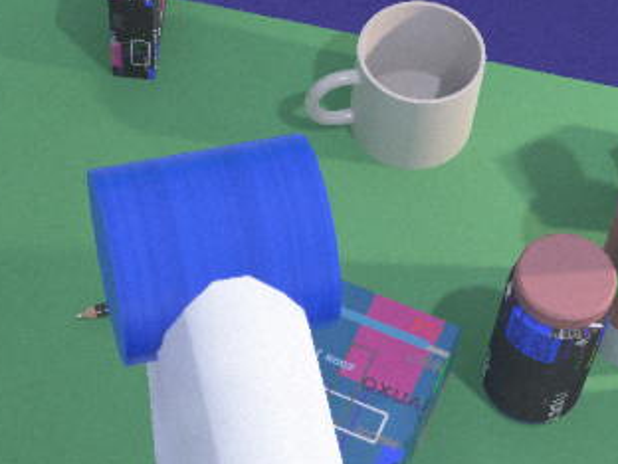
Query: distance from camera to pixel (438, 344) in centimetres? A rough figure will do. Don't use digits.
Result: One hundred fifteen centimetres
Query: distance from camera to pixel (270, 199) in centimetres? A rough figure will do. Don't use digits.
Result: Fifty-eight centimetres
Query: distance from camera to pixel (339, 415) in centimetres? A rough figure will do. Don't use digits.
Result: One hundred twelve centimetres
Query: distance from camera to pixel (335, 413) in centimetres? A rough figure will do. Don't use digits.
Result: One hundred twelve centimetres
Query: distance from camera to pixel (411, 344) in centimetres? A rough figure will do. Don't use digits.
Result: One hundred fifteen centimetres
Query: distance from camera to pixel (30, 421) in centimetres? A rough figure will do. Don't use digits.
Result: One hundred eighteen centimetres
